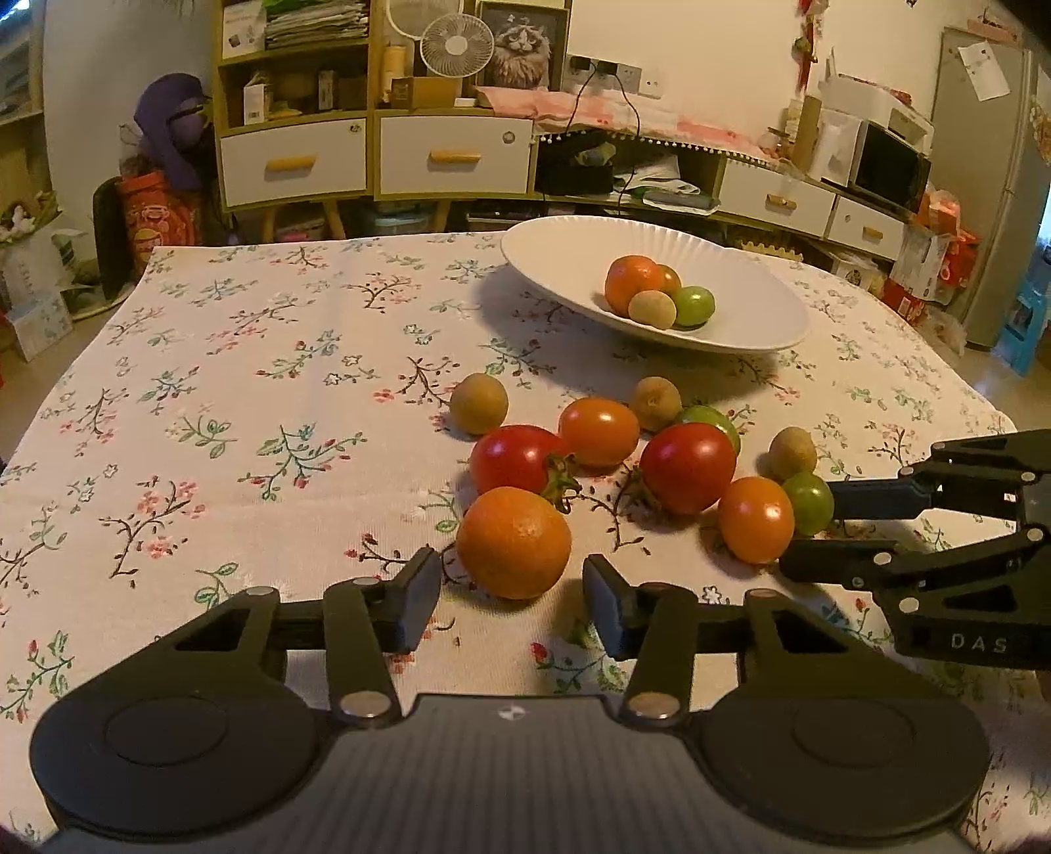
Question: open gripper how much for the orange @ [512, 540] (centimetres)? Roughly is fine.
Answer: Around 4 cm

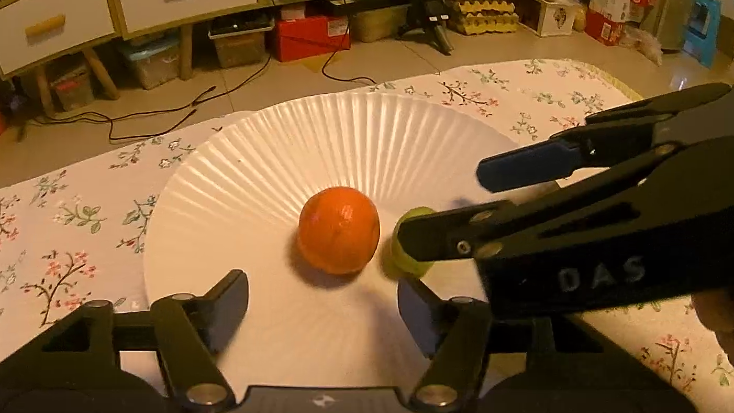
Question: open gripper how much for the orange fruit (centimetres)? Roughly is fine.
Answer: Around 4 cm

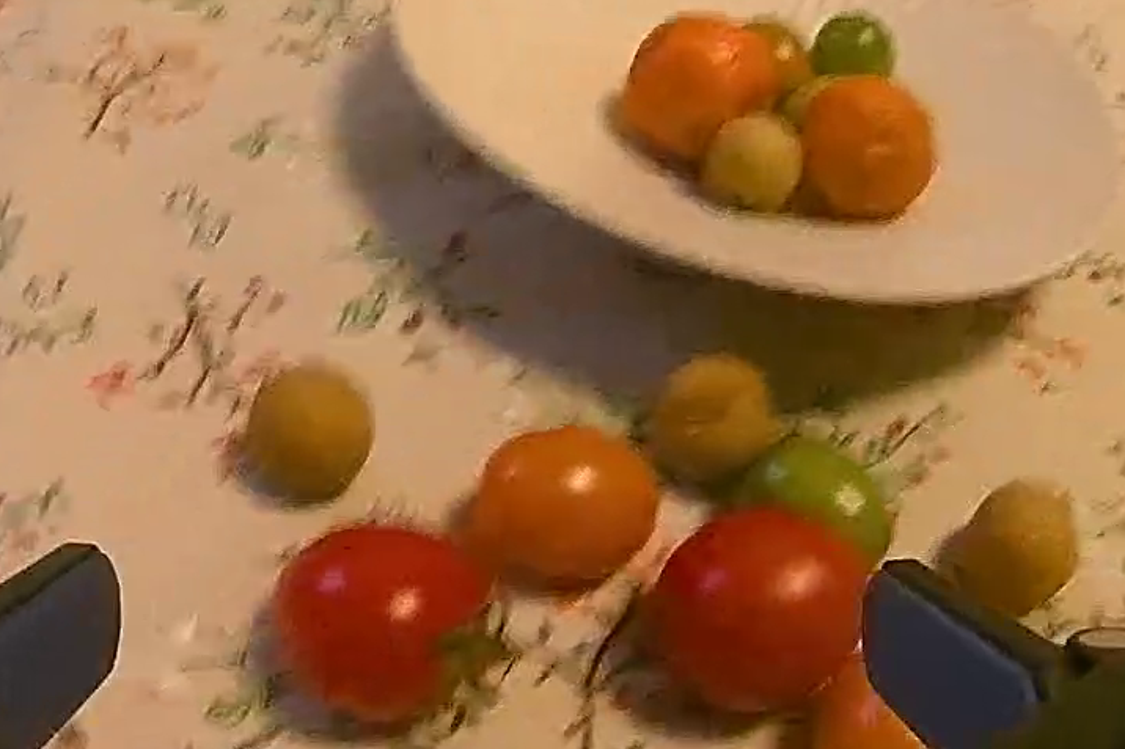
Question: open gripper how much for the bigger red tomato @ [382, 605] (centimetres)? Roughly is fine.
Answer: Around 3 cm

